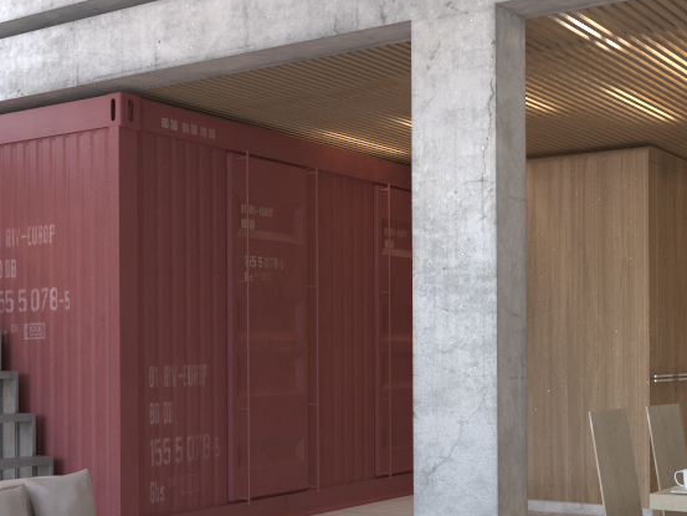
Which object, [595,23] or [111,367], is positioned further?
[111,367]

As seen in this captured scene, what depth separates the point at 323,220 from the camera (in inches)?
367

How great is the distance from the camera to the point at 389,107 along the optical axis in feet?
27.1

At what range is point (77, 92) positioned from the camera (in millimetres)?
7903

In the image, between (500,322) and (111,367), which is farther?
(111,367)

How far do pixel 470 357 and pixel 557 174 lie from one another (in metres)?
4.46

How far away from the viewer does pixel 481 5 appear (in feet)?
19.0

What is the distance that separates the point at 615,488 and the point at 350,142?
5.44m

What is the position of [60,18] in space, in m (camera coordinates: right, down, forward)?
(-1.97, -1.67, 8.11)

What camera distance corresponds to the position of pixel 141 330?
765cm

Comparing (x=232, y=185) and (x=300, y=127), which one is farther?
(x=300, y=127)

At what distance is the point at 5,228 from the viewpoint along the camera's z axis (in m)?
8.29

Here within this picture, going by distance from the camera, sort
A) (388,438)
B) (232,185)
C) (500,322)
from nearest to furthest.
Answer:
(500,322) < (232,185) < (388,438)

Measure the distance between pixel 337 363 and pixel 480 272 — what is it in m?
3.85

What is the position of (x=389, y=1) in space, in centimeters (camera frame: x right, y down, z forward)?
(26, -140, 615)

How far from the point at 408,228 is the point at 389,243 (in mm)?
524

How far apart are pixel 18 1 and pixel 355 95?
8.11ft

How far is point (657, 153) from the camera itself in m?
9.47

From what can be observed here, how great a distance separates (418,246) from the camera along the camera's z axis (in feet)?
19.4

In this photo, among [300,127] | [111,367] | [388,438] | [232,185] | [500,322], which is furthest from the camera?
[388,438]

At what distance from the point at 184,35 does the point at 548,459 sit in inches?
194

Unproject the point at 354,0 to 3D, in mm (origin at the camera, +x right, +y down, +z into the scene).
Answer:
(73, -1438, 6303)

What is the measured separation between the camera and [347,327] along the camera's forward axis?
950 centimetres
